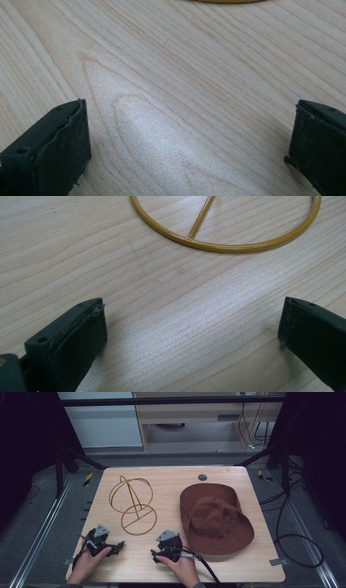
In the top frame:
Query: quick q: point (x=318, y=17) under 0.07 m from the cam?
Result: No.
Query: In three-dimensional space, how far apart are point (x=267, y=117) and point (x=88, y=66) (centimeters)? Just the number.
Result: 9
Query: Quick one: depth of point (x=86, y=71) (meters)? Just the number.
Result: 0.13
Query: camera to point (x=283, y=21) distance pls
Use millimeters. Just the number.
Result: 147
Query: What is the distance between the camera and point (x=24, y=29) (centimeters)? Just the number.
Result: 14
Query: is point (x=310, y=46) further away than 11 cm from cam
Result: Yes.
